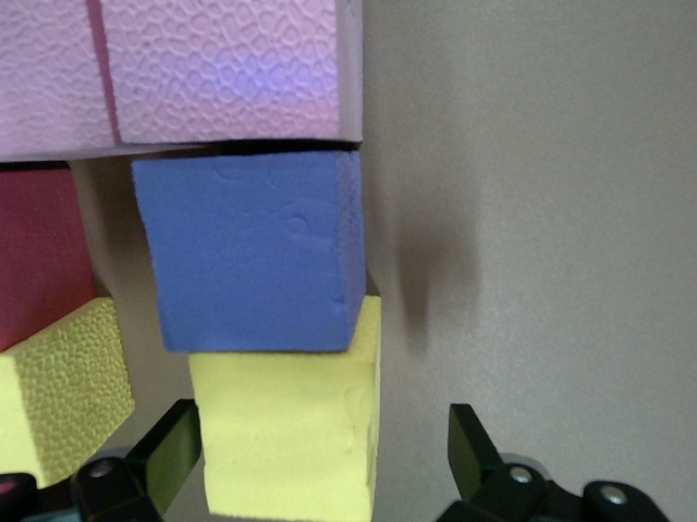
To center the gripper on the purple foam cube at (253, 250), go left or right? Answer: left
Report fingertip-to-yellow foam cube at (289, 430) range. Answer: 3.0 cm
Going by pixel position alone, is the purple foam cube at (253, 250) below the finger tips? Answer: no
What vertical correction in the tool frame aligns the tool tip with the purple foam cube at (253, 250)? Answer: up 7.0 cm
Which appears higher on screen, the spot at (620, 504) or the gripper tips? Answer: the gripper tips
